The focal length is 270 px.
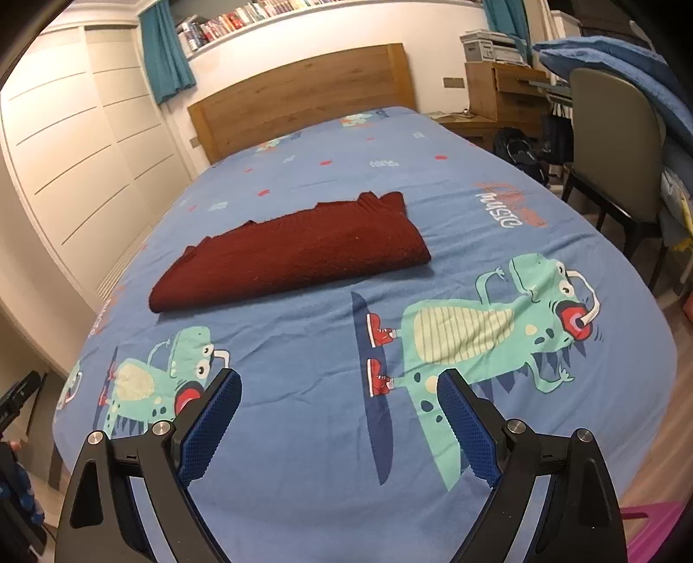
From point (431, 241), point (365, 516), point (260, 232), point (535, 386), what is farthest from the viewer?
point (260, 232)

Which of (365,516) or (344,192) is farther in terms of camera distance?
(344,192)

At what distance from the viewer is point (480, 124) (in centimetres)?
126.3

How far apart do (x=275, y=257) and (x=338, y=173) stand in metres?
0.46

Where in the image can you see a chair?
(614, 142)

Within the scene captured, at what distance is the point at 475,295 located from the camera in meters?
0.32

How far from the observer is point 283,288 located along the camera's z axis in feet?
1.32

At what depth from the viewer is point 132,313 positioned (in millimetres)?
516

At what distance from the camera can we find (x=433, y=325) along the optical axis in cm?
30.7

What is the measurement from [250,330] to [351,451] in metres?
0.23

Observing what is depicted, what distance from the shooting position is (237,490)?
22.4 cm

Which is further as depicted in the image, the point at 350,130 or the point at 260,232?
the point at 350,130

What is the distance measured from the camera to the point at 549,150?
3.531 feet

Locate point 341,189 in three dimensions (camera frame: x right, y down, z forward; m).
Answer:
(-0.004, -0.272, 0.654)

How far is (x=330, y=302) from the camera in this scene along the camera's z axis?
0.38 m

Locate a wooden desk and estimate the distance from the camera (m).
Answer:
(502, 91), 1.063 m

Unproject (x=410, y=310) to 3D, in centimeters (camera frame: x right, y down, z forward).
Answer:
(8.5, 1.9, 33.2)

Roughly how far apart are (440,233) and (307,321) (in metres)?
0.26

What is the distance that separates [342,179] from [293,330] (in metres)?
0.52
